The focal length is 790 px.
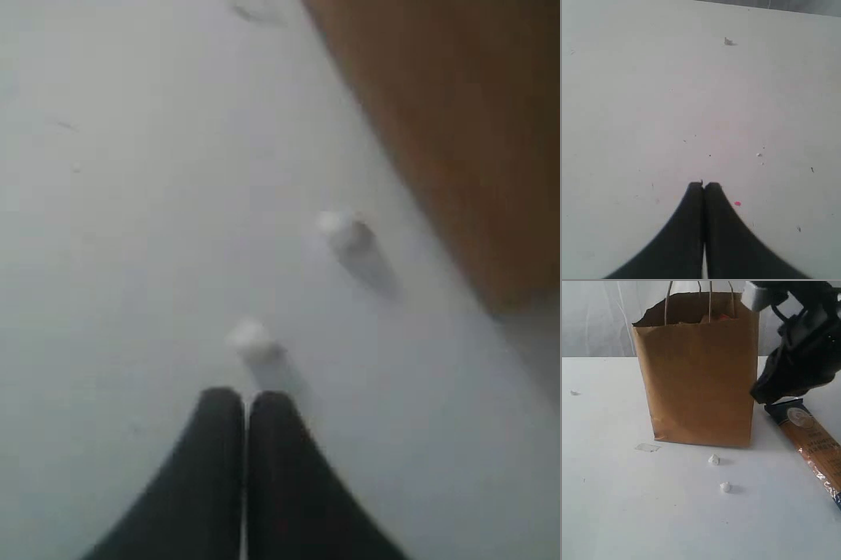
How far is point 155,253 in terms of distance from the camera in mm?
373

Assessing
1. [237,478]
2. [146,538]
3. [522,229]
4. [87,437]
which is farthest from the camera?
[87,437]

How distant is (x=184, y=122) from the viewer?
1.268ft

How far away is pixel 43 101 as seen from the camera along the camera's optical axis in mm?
390

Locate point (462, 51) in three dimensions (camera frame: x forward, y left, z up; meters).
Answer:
(0.251, -0.058, 0.072)

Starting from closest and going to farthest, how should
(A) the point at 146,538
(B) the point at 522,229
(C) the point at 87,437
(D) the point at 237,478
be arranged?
(A) the point at 146,538 → (D) the point at 237,478 → (B) the point at 522,229 → (C) the point at 87,437

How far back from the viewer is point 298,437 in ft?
0.345

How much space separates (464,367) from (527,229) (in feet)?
0.323

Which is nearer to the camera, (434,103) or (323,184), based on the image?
(434,103)

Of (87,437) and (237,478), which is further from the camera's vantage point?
(87,437)

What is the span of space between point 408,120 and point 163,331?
0.476 ft

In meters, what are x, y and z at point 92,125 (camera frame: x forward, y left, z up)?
(0.387, 0.094, 0.077)

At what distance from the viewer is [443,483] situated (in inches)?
13.84

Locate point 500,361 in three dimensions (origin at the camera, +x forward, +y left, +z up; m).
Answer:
(0.361, -0.099, -0.036)

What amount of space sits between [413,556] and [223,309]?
0.135 metres

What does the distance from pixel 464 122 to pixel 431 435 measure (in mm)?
147

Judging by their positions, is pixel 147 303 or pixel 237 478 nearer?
pixel 237 478

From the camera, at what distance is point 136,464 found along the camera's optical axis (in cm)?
35.4

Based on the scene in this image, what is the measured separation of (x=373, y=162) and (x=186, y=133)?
93 mm

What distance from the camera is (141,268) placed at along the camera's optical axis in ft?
1.219

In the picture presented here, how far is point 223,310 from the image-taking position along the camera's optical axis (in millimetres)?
367

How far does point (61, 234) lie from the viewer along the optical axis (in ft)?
1.232

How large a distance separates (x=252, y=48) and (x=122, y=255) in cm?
12.3
